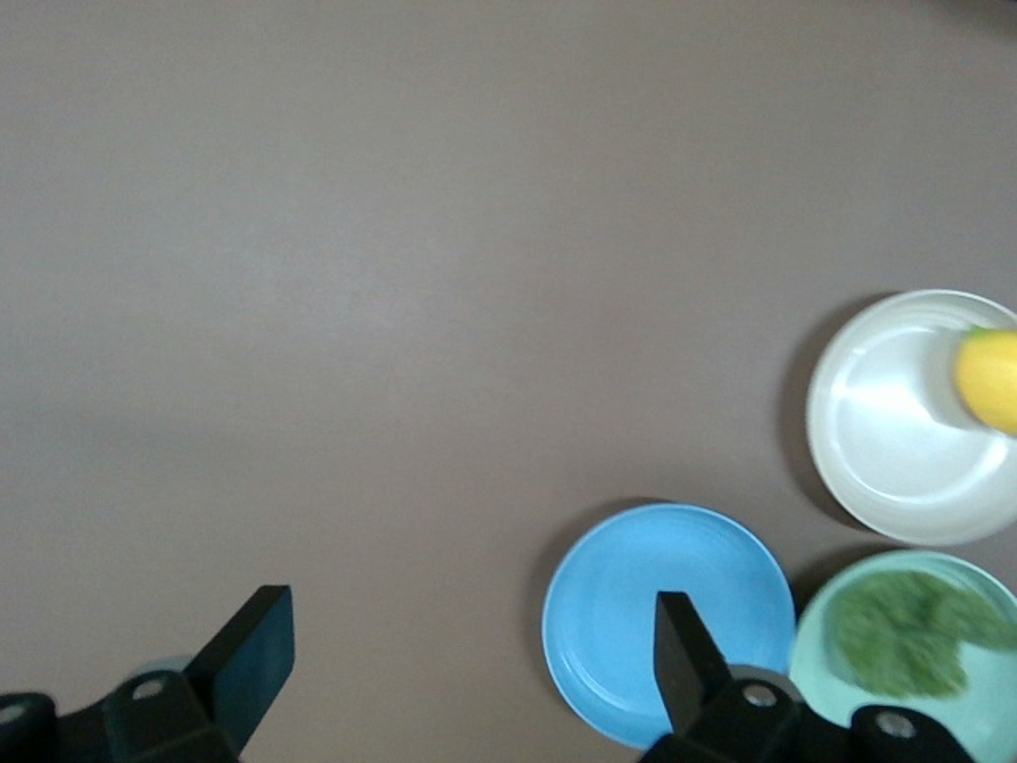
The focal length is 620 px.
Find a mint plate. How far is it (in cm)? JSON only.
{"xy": [819, 612], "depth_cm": 48.5}
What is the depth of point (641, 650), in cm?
49.6
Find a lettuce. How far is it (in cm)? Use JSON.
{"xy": [903, 631], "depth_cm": 48.8}
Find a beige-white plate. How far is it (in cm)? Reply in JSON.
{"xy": [882, 429], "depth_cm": 49.0}
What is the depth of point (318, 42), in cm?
49.2
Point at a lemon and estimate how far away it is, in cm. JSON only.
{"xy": [989, 379], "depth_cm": 45.6}
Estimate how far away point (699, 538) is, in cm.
49.1
